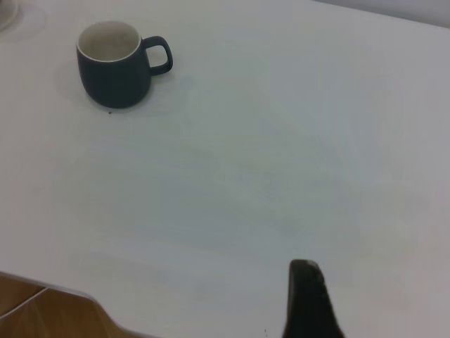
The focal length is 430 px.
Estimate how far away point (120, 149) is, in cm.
56.1
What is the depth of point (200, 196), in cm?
52.9
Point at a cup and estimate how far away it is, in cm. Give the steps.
Location: (116, 72)
Edges: (86, 91), (140, 36)
Size in pixels = √((140 - 86)² + (91 - 36)²) = 77 px
Physical size ≈ 10.5 cm
Distance from the camera = focal length × physical size / size in pixels = 430 × 10.5 / 77 = 58.6 cm
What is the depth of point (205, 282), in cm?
47.4
